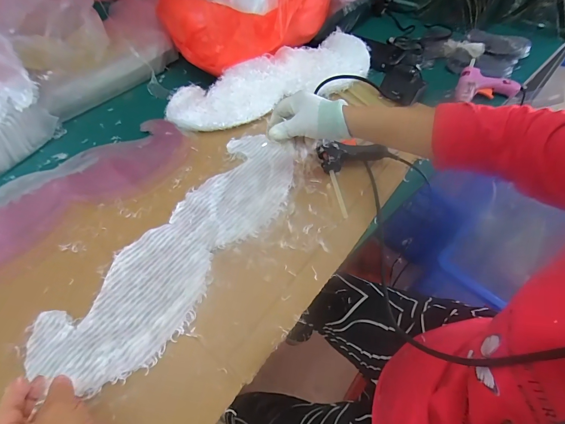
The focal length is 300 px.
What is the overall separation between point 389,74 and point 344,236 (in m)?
0.360

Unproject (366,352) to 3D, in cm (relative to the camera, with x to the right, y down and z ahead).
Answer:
(13.8, 23.2, 49.7)

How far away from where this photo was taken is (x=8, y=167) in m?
0.551

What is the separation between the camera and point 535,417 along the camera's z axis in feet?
0.657

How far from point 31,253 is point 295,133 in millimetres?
422

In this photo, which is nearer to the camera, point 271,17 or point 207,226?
point 207,226

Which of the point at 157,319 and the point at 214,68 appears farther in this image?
the point at 214,68

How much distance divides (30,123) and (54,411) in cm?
51.5

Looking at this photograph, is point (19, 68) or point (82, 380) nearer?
point (82, 380)

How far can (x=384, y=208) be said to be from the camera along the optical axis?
46.2 centimetres

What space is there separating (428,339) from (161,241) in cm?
39.0

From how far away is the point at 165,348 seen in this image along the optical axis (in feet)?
1.164

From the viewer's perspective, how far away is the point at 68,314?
37.9 centimetres

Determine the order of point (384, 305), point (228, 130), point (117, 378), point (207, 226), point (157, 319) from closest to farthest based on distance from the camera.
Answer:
point (117, 378)
point (157, 319)
point (207, 226)
point (384, 305)
point (228, 130)

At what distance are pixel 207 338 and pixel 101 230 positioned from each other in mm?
244

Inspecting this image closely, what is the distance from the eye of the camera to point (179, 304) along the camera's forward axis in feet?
1.255

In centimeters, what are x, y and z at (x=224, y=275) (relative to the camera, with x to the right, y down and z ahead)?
(-7.8, 8.6, 40.5)

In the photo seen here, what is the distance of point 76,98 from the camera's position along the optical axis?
619 mm

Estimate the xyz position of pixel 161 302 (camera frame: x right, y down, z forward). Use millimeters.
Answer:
(-155, 116, 385)

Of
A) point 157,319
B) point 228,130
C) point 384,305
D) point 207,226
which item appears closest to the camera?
point 157,319

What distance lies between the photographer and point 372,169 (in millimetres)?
504

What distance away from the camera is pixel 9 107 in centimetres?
50.9

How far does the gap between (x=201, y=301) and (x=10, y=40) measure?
22.47 inches
